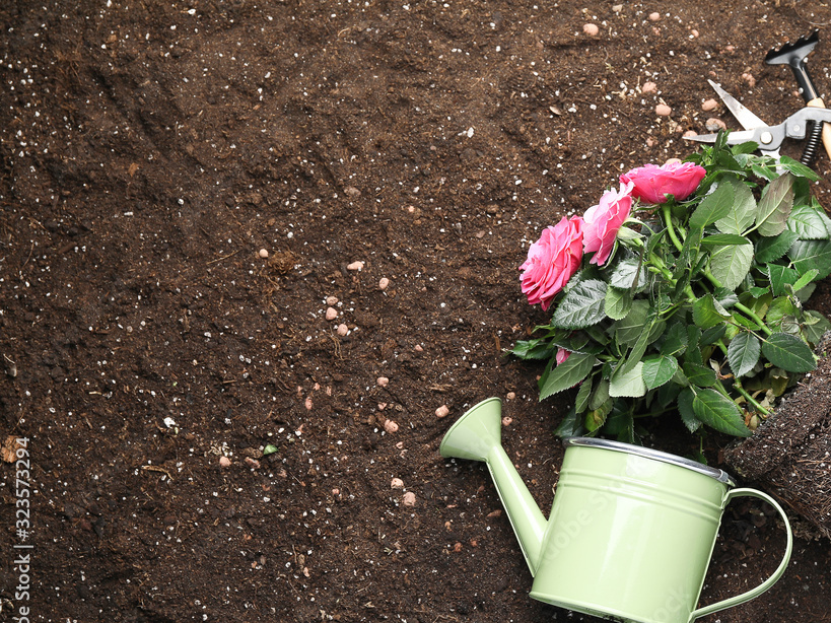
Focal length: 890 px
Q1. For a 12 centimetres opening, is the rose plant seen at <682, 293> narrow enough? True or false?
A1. false

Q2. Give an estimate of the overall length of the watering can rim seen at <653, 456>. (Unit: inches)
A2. 4.7 inches

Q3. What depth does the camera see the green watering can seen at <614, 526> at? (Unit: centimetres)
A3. 60.9 centimetres

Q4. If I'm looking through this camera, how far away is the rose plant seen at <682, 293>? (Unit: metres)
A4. 0.593 metres

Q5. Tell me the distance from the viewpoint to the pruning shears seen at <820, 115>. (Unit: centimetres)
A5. 72.0 centimetres

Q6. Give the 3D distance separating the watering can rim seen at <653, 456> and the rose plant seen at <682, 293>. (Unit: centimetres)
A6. 11.2 centimetres

